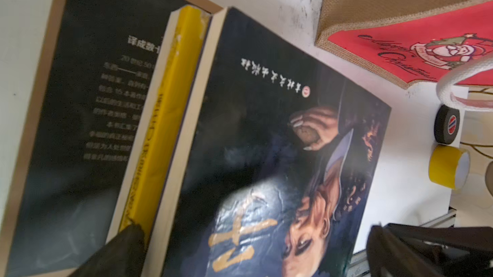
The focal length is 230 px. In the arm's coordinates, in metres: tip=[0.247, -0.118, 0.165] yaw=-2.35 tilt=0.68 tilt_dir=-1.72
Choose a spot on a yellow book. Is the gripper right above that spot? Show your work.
Yellow book: pixel (185, 36)
Where the gripper would land: (247, 228)
Error right in the picture ≈ -0.020 m
Error up in the picture ≈ 0.080 m
Picture right, in the arm's axes = (cos(yaw), sin(yaw)) = (cos(-2.35), sin(-2.35)) = (-0.703, -0.711)
Picture up, in the arm's axes = (-sin(yaw), cos(yaw)) = (0.711, -0.703)
Move = error right × picture right + error up × picture up = -0.020 × (-0.703, -0.711) + 0.080 × (0.711, -0.703) = (0.071, -0.042) m
New position = tip + move = (0.247, -0.118) + (0.071, -0.042) = (0.318, -0.160) m
Distance to move = √(0.071² + (-0.042)²) = 0.082 m
Lined up (within 0.02 m)? 0.082 ≥ 0.02, so no
